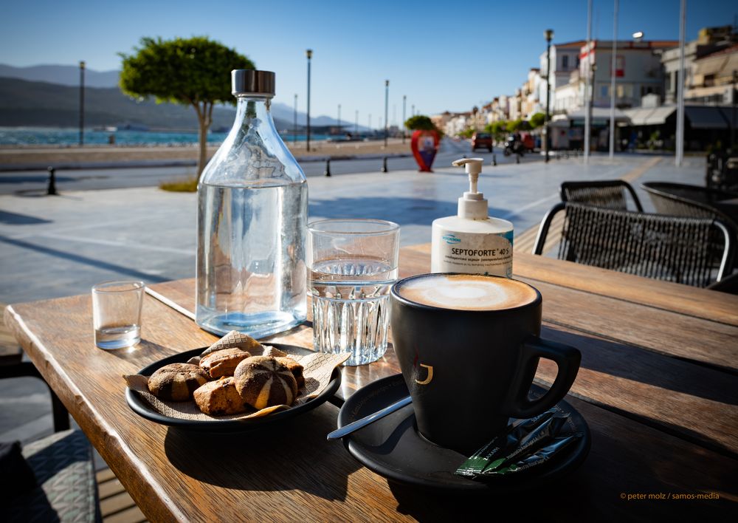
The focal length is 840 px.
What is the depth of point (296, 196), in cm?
83.1
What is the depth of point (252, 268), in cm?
81.5
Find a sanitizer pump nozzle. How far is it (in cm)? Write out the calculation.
Position in the image: (471, 196)
Opposite edges: (469, 158), (474, 219)
Size in the image = sqrt((474 - 469)**2 + (219 - 158)**2) = 61 px
Actual size ~ 5.5 cm
Depth = focal length * actual size / size in the image = 840 * 5.5 / 61 = 75.7 cm
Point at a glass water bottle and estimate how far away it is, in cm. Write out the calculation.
Position in the image: (251, 222)
Opposite edges: (251, 335), (255, 72)
Size in the image = sqrt((255 - 251)**2 + (335 - 72)**2) = 263 px
Actual size ~ 25.7 cm
Depth = focal length * actual size / size in the image = 840 * 25.7 / 263 = 82.1 cm
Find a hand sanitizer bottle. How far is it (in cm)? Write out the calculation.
Position in the image: (471, 235)
Opposite edges: (468, 158), (474, 273)
Size in the image = sqrt((474 - 468)**2 + (273 - 158)**2) = 115 px
Actual size ~ 10.2 cm
Depth = focal length * actual size / size in the image = 840 * 10.2 / 115 = 74.5 cm
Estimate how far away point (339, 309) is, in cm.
76.3
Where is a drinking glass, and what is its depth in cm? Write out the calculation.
Position in the image: (351, 284)
Opposite edges: (350, 364), (353, 219)
Size in the image = sqrt((353 - 350)**2 + (364 - 219)**2) = 145 px
Actual size ~ 13.2 cm
Depth = focal length * actual size / size in the image = 840 * 13.2 / 145 = 76.5 cm
